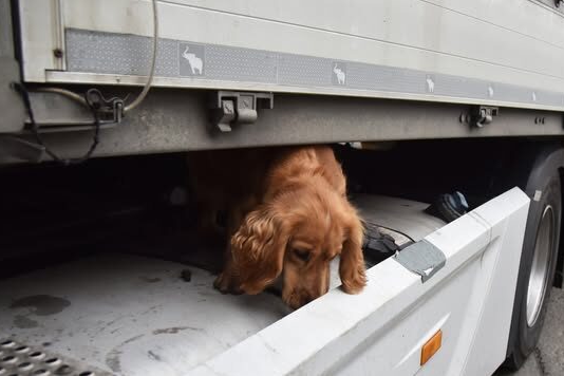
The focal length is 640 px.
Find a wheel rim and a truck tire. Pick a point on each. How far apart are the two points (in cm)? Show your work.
Wheel rim: pixel (540, 266), depth ~ 312.7 cm
Truck tire: pixel (536, 271), depth ~ 311.4 cm
Difference in the image plane ~ 3.5 cm
Depth difference = 312.7 - 311.4 = 1.3 cm
Straight-line distance = sqrt(difference in the image plane**2 + depth difference**2) = sqrt(3.5**2 + 1.3**2) = 3.7 cm
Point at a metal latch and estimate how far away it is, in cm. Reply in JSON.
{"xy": [238, 107], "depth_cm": 129.5}
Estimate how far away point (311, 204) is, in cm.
161.0
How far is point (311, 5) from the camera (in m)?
1.432
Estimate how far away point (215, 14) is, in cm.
124.3
